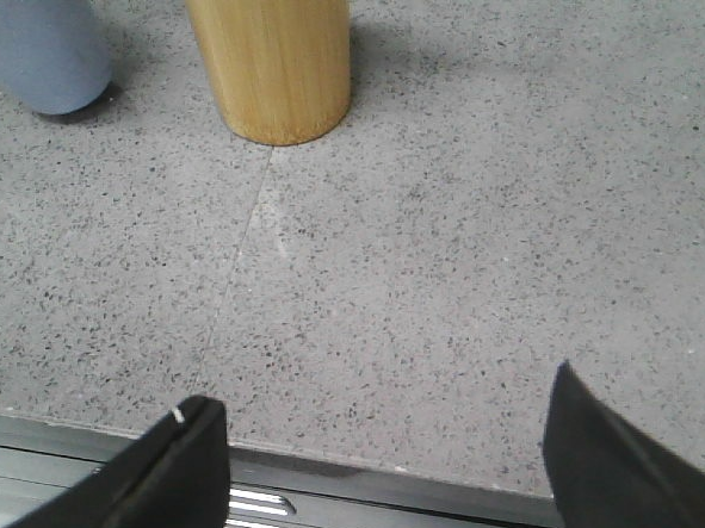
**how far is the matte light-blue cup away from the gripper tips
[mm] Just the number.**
285

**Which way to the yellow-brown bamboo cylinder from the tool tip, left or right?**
left

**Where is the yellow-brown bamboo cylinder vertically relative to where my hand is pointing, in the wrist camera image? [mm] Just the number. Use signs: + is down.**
-70

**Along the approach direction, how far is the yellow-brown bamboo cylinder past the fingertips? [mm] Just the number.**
202

